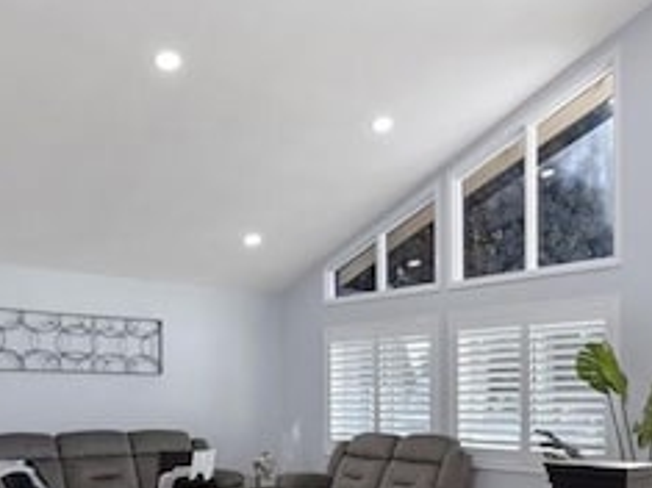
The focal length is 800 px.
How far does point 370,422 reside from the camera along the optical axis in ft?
23.8

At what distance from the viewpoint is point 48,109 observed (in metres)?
5.28

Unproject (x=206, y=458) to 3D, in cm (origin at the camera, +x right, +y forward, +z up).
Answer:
(-88, 591, -163)

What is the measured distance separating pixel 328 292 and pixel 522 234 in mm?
2491

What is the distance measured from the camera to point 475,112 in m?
6.13

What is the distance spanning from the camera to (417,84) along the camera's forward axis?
560 cm

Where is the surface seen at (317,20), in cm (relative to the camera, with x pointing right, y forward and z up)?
(-1, 490, 124)

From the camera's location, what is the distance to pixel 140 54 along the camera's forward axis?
4.95m

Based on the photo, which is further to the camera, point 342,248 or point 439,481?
point 342,248

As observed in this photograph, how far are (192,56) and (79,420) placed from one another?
3722mm

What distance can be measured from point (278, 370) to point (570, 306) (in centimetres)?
387

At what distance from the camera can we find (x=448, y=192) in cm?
679

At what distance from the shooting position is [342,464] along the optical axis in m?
6.78

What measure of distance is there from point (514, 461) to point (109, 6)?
13.2ft

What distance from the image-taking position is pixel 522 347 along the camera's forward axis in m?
5.89

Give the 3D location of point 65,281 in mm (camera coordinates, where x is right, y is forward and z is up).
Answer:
(-2249, 7347, -387)

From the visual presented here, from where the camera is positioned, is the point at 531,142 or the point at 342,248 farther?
the point at 342,248

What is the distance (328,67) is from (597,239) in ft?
7.20

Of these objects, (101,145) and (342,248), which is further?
(342,248)

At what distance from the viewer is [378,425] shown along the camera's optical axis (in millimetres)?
7153

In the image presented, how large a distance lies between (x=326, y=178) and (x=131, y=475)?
120 inches
